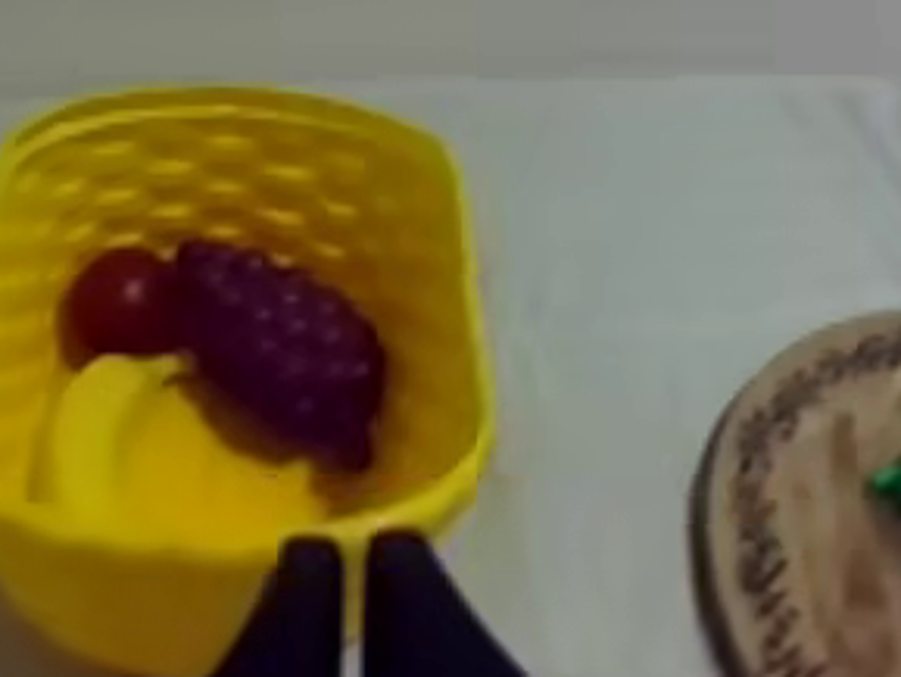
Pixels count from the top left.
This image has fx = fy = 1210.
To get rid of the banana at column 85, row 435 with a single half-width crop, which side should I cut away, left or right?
left
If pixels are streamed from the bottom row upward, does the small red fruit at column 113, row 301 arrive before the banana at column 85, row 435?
no
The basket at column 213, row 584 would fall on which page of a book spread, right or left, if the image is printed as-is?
left
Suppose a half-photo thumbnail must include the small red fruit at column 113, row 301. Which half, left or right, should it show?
left
